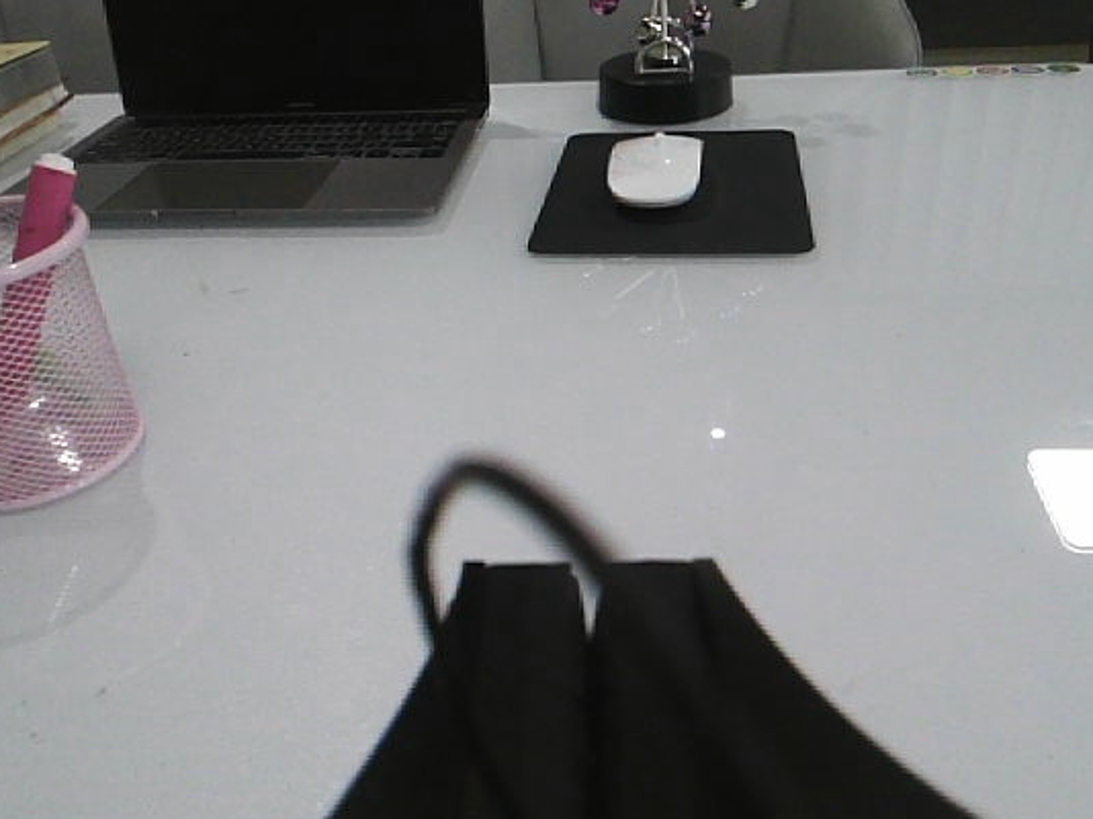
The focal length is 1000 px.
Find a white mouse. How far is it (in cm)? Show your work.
Pixel: (653, 168)
Opposite edges: (608, 169), (698, 169)
Apparent size = 698 - 608 = 90 px
Physical size ≈ 5.6 cm
Depth = focal length · physical size / apparent size = 1000 · 5.6 / 90 = 62.2 cm
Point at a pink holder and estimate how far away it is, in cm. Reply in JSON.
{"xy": [31, 414], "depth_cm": 39.1}
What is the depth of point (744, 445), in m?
0.412
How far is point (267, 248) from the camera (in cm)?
60.5
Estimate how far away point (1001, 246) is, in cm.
55.6
